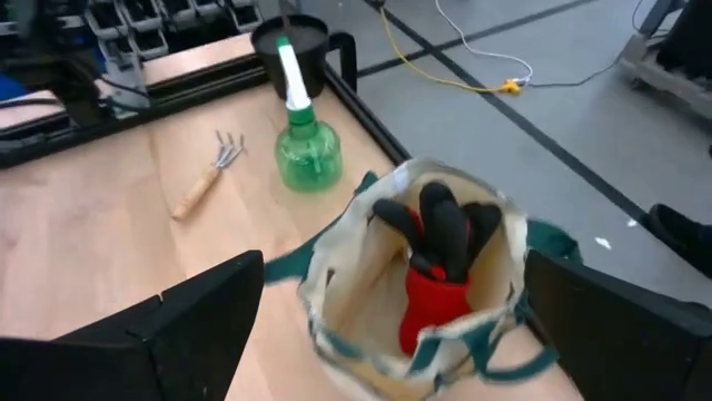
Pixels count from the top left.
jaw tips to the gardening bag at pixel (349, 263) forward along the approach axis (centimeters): 16.8
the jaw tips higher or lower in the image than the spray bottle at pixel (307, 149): lower
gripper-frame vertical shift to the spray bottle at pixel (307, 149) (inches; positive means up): -1.6
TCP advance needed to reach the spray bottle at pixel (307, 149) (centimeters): 34.9
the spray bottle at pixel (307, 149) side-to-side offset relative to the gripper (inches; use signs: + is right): -2.9
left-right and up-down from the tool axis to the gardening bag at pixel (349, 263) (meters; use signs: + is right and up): -0.018, -0.097
